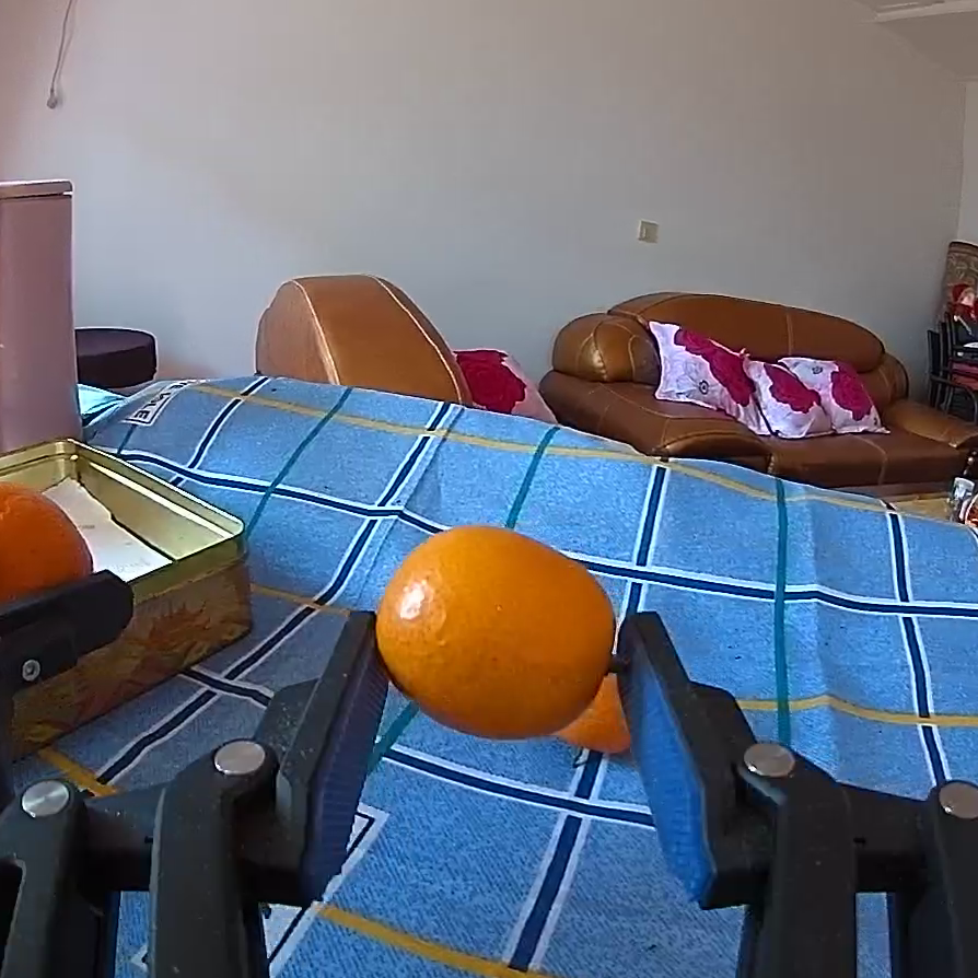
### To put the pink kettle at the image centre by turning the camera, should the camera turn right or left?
left

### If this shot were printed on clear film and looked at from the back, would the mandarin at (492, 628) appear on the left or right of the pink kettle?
left

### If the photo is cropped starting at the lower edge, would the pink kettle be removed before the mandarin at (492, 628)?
no

